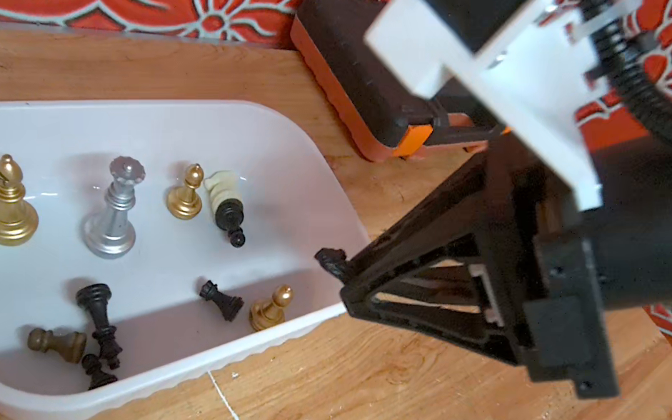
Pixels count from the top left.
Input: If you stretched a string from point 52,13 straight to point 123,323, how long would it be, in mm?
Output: 283 millimetres
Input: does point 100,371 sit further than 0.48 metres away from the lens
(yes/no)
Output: no
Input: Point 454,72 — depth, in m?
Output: 0.162 metres
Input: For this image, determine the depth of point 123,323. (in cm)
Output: 27.4 centimetres
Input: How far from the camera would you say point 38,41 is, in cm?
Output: 37.5 centimetres
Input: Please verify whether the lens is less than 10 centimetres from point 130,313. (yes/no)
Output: no
